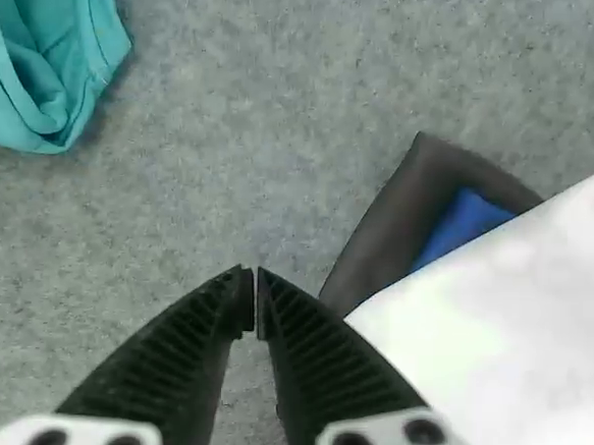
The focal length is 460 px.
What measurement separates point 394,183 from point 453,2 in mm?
80

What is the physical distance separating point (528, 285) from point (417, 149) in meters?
0.071

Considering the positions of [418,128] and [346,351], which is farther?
[418,128]

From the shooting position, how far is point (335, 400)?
86 millimetres

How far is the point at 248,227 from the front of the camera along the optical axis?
22.0 centimetres

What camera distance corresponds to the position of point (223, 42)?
19.3 centimetres

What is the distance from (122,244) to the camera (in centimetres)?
21.5

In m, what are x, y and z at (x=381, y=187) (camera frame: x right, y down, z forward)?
(0.040, -0.017, 0.222)

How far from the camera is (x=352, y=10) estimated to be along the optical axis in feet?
0.642

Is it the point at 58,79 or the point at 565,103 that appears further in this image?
the point at 565,103

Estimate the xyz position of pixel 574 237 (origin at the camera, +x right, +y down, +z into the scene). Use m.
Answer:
(0.108, 0.006, 0.185)

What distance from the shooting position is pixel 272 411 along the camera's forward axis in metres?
0.256

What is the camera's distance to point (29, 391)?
0.235 metres

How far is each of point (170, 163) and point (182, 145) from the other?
0.033ft

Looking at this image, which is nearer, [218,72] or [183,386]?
[183,386]

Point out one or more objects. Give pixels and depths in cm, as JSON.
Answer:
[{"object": "teal shirt", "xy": [32, 63], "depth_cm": 18.3}]

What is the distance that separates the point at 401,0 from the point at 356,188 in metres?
0.083

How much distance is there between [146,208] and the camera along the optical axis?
0.211m
